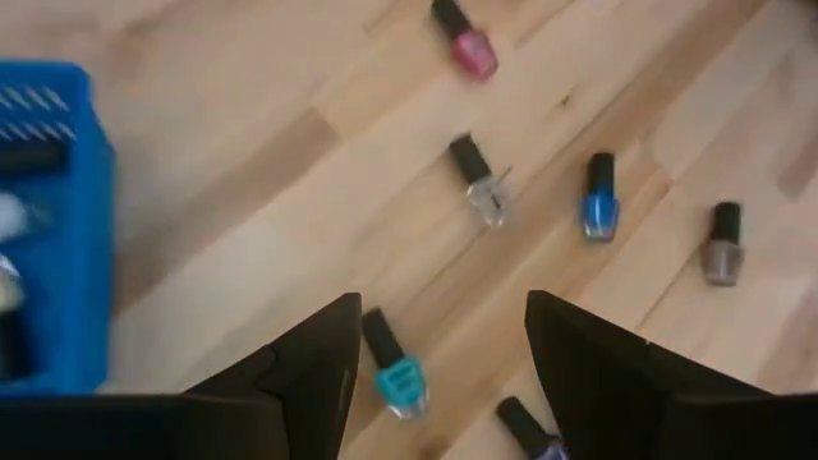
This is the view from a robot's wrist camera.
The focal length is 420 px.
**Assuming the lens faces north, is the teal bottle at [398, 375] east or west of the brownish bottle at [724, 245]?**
West.

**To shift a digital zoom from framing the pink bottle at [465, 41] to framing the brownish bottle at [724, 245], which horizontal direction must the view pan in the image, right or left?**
Right.

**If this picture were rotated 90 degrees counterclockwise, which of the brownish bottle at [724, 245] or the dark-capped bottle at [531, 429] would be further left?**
The brownish bottle.

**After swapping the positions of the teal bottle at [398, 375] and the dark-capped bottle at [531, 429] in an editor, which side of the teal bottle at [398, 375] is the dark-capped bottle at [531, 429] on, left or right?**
Left.

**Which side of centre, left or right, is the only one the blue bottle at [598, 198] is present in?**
Right.

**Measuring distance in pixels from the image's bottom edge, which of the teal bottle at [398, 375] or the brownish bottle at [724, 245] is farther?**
The brownish bottle.

